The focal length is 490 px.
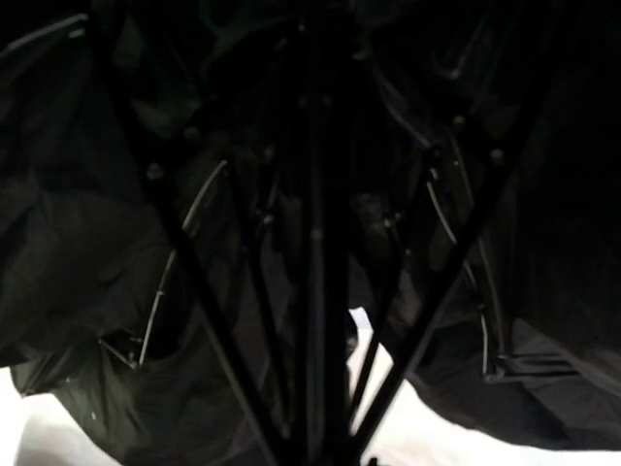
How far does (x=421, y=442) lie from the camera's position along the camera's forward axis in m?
0.540

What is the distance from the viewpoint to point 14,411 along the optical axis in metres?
0.403

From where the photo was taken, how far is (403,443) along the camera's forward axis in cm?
53.0

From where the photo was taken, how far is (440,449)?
534mm

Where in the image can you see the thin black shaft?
(325, 292)

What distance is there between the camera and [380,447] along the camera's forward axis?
1.686ft
